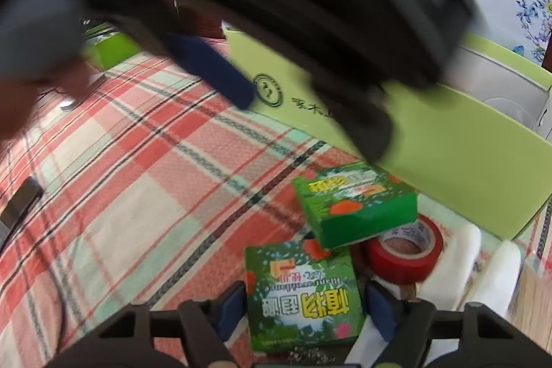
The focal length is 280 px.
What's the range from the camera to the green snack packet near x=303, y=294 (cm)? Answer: 12
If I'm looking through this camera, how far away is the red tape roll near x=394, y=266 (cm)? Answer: 15
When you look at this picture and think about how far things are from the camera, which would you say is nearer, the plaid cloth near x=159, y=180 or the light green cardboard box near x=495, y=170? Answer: light green cardboard box
